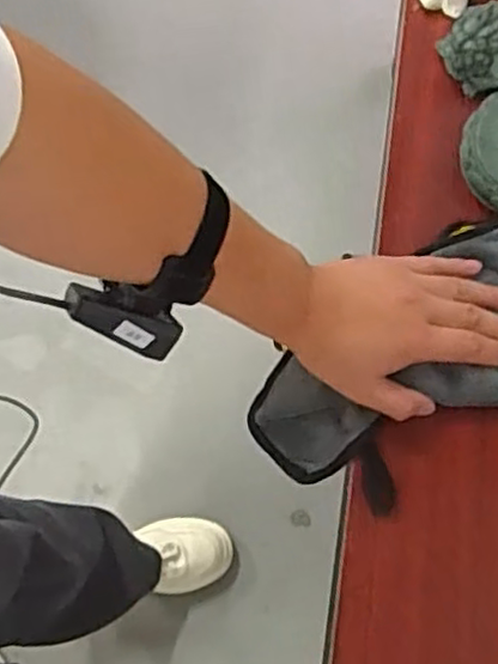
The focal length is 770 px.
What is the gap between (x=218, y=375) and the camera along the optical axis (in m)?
1.502

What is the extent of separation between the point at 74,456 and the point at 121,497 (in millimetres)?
117

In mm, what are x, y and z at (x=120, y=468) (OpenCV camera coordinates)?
(-238, 258, 1505)

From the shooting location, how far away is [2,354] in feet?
5.175

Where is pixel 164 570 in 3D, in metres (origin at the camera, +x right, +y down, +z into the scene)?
(-0.140, 0.409, 1.358)

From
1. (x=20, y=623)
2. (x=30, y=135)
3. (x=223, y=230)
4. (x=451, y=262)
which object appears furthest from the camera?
(x=20, y=623)

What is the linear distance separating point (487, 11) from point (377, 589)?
0.466 meters

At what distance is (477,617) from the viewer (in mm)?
528

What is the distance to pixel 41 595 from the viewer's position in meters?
1.057

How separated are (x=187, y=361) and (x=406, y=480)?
971mm

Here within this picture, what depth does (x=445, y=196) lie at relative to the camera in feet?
2.043

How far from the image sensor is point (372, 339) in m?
0.533

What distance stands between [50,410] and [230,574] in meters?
0.459

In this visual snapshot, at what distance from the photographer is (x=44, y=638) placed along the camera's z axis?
3.824 feet

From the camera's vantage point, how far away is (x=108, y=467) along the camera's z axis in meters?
1.504

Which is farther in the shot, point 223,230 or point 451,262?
point 451,262

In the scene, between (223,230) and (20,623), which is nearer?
(223,230)

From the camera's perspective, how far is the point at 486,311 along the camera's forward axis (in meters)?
0.568

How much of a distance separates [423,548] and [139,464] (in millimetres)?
1016

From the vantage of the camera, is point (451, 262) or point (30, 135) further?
point (451, 262)

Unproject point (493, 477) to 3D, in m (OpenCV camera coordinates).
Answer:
(0.183, 0.108, 0.560)

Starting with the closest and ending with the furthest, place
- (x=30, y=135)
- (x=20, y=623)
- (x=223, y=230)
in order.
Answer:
(x=30, y=135), (x=223, y=230), (x=20, y=623)

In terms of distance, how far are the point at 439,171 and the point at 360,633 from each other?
0.368m
